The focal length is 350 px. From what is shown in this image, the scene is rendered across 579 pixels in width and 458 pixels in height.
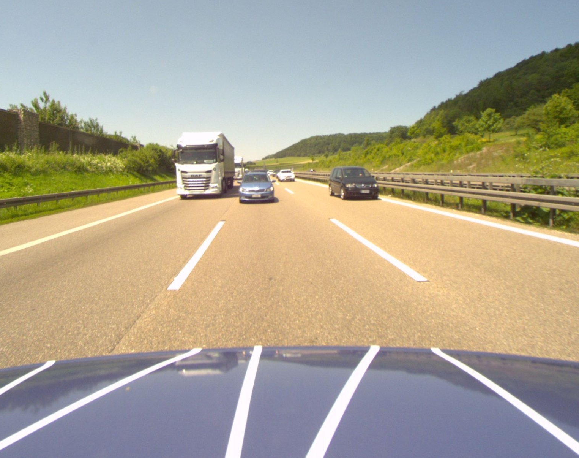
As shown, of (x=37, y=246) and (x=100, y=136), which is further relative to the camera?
(x=100, y=136)

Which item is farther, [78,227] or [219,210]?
[219,210]

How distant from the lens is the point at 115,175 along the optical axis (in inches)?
1141

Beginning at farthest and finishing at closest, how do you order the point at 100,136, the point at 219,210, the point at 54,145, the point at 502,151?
the point at 502,151 → the point at 100,136 → the point at 54,145 → the point at 219,210

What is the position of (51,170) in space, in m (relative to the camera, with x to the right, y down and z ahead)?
(-15.64, -3.76, 20.92)

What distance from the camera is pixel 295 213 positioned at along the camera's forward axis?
1313 cm

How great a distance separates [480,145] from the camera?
58293mm

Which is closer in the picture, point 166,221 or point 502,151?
point 166,221

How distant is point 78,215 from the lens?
13458 millimetres

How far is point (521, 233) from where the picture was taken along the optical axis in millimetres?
8872

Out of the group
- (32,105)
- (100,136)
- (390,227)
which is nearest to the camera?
(390,227)

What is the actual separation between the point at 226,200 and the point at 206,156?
13.3ft

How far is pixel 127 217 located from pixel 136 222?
1.75 meters

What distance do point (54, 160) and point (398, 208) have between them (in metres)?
21.6

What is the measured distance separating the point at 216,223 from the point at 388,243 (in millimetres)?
5433

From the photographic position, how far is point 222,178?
2025cm

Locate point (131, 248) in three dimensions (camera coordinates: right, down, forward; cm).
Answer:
(-357, 42, 759)

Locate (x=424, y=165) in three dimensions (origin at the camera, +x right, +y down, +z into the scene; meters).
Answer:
(24.29, -11.82, 64.68)

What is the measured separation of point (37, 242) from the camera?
835 cm

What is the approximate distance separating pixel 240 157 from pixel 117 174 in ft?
104

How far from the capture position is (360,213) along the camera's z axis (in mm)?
12921

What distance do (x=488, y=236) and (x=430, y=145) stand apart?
257ft

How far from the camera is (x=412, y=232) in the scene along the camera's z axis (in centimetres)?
913
